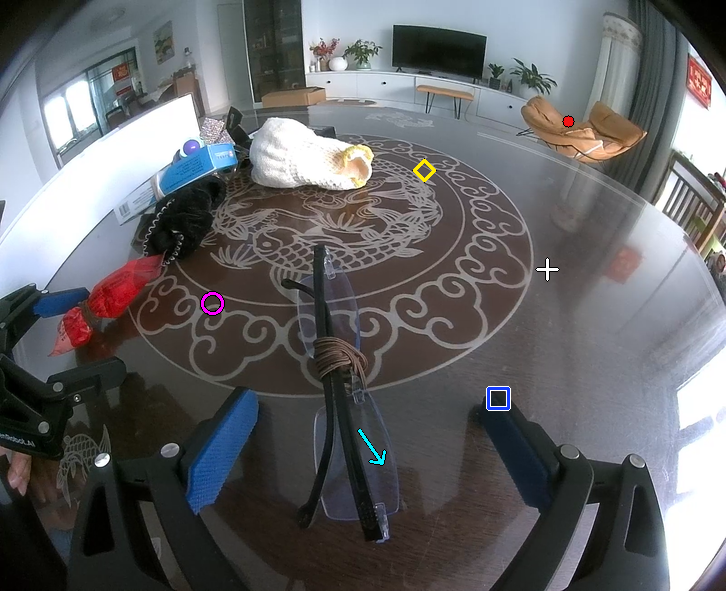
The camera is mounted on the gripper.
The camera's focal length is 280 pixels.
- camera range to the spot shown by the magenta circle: 15.5 centimetres
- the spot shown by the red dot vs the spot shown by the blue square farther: The spot shown by the red dot
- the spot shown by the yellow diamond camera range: 25.6 centimetres
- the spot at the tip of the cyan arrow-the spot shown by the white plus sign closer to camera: The spot at the tip of the cyan arrow
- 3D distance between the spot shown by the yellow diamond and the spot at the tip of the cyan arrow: 26.2 centimetres
